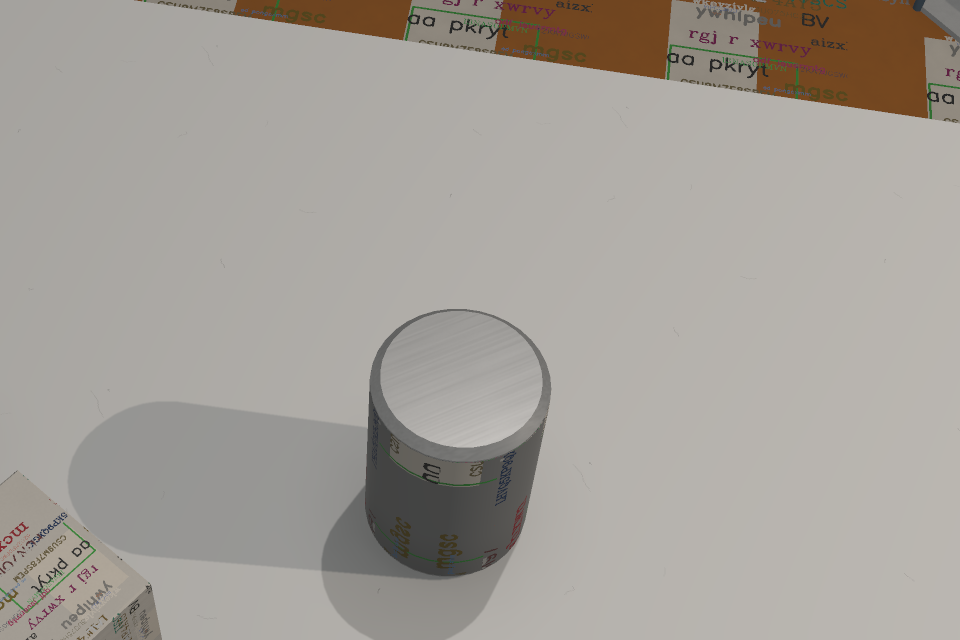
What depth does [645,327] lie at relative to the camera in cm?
81.0

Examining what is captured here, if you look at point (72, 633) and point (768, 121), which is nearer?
point (72, 633)

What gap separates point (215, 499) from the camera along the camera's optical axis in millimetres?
736

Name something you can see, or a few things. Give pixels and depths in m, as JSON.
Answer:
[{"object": "can", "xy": [453, 440], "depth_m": 0.635}]

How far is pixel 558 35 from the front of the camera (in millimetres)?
2166

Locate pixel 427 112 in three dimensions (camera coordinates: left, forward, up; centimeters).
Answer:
(2.9, 88.2, 11.4)

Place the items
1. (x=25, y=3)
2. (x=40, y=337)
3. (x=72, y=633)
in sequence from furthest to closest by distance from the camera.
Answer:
(x=25, y=3), (x=40, y=337), (x=72, y=633)

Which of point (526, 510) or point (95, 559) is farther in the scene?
point (526, 510)

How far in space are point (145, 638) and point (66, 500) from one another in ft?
0.668

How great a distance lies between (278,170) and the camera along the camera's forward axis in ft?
2.790

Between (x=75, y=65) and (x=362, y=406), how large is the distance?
0.269 metres

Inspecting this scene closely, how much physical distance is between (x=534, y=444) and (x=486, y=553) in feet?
0.249

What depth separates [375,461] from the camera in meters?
0.675

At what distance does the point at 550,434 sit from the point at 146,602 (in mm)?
286

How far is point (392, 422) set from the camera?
0.640 metres

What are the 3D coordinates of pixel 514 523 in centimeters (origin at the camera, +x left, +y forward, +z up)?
(-1.5, 70.6, -8.9)

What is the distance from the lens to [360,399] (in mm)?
773

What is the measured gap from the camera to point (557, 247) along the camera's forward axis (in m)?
0.835
